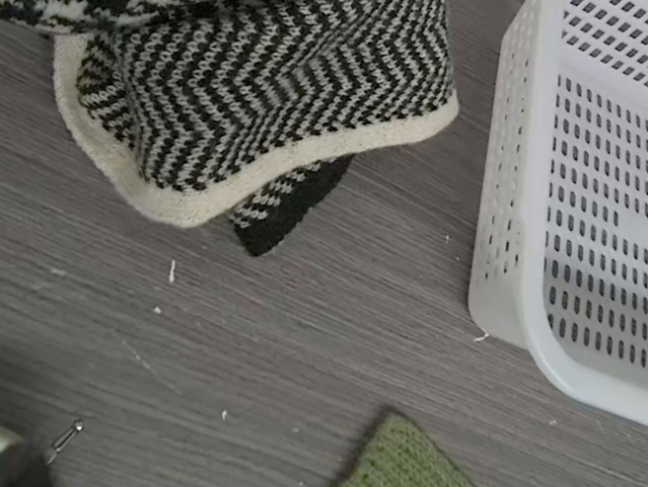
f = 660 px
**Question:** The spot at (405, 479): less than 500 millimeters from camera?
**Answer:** yes

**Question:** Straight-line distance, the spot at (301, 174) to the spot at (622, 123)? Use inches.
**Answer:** approximately 10.8 inches

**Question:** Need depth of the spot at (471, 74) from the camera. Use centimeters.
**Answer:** approximately 43.5 centimeters

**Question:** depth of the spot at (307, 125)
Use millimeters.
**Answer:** approximately 308 millimeters

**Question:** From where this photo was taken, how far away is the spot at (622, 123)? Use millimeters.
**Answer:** approximately 476 millimeters

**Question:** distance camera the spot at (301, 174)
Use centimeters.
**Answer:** approximately 34.1 centimeters

